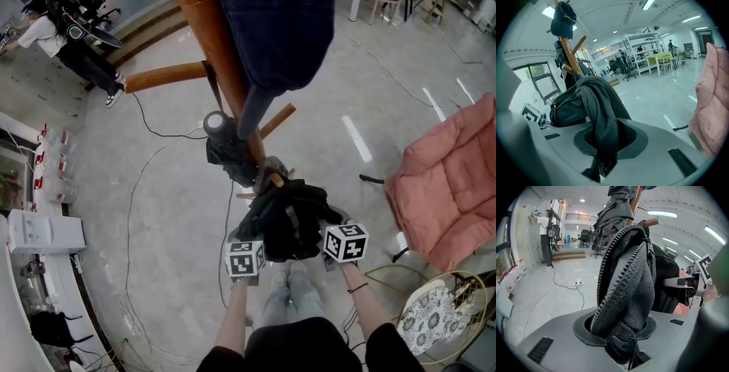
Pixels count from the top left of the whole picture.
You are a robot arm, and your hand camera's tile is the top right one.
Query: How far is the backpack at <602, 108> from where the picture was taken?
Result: About 0.1 meters.
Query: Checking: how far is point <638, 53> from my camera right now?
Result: About 1.9 meters.
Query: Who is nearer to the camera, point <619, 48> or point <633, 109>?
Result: Point <633, 109>.
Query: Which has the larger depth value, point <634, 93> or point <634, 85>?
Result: Point <634, 85>.
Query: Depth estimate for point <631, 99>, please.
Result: About 1.2 meters.
